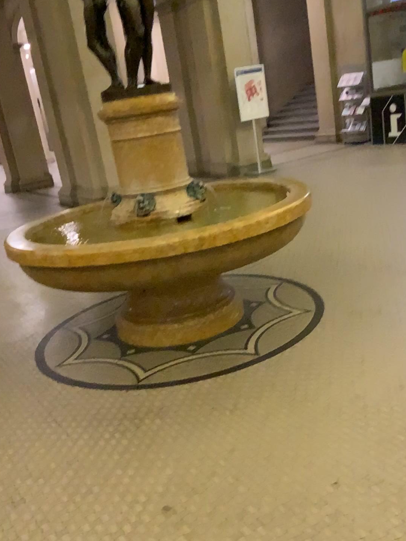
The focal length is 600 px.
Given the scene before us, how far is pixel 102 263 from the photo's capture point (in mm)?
3062

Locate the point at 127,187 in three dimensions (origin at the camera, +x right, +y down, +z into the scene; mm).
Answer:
(-469, -515, 3742)

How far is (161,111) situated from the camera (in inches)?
142

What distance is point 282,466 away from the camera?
2.35 m

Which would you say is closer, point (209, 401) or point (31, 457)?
point (31, 457)

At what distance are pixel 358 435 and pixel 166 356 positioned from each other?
1387mm

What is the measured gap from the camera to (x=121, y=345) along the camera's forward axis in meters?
3.81

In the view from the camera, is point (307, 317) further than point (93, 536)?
Yes

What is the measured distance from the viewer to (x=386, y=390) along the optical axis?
2.78 m

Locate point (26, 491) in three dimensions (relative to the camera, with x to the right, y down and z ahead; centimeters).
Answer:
(-73, 91, 247)

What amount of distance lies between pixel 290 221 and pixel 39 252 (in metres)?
1.41

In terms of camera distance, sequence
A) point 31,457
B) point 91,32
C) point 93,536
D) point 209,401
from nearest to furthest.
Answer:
point 93,536
point 31,457
point 209,401
point 91,32

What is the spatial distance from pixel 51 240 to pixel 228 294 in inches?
53.8

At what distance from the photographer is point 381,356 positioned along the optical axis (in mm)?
3118

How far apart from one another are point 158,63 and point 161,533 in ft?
8.74

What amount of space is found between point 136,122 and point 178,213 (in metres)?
0.59

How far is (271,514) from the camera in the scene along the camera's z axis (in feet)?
6.87

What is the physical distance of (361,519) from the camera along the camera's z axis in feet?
6.53

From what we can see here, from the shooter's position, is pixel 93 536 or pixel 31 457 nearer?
pixel 93 536

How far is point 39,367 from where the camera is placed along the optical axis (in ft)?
12.1

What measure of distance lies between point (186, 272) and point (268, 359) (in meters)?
0.68

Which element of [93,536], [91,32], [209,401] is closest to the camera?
[93,536]

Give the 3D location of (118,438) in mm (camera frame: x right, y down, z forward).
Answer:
(-390, 779, 2775)
